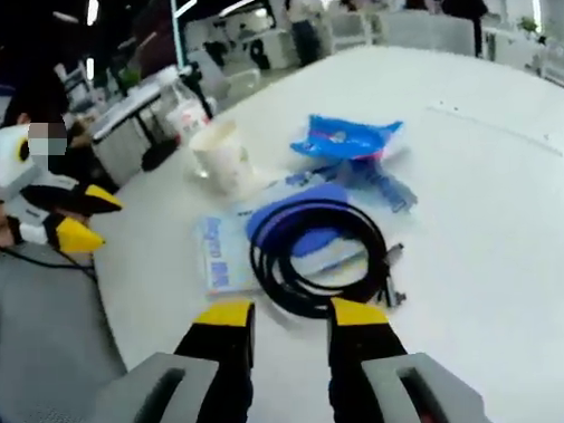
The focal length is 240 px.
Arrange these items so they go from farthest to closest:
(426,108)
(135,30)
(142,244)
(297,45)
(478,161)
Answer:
(297,45) > (135,30) > (426,108) > (142,244) > (478,161)

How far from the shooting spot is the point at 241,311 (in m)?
0.093

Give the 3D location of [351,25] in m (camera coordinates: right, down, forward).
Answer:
(0.787, -2.091, 1.983)

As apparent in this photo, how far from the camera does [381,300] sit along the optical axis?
16.7 cm

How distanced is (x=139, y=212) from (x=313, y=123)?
0.314 metres

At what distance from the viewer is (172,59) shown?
41.6 cm

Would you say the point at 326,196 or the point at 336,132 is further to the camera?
the point at 336,132

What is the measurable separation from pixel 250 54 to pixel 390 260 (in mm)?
4420

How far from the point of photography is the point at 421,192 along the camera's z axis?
226mm

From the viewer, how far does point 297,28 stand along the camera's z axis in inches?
104.80

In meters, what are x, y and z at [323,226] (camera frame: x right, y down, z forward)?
(0.038, 0.013, 0.216)

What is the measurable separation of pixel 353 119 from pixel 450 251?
27.4 centimetres

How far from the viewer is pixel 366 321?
0.268ft

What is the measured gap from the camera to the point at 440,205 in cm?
20.7

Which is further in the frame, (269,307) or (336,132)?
(336,132)

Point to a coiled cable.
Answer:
(318,259)

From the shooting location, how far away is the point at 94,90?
2.556 m

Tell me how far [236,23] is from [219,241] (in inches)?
181.26
